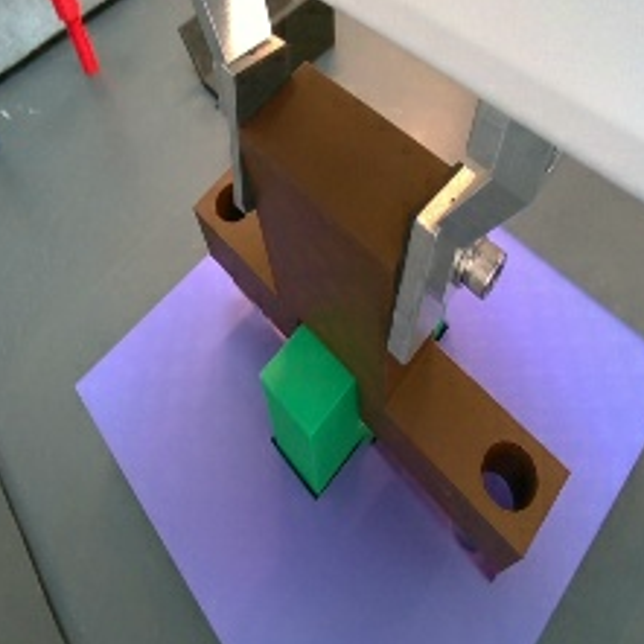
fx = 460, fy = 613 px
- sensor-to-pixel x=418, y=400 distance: 0.19 m
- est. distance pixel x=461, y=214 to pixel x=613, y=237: 0.30 m
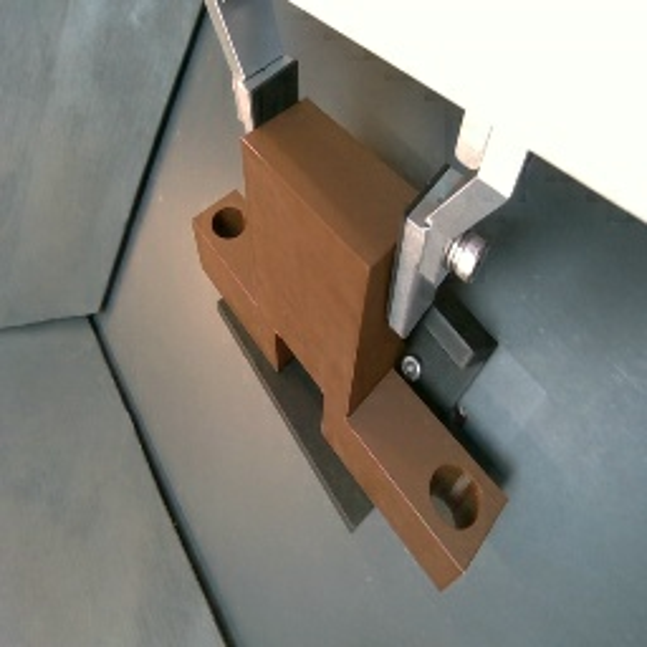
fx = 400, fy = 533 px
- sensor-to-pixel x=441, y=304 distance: 0.15 m
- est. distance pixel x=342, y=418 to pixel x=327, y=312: 0.04 m
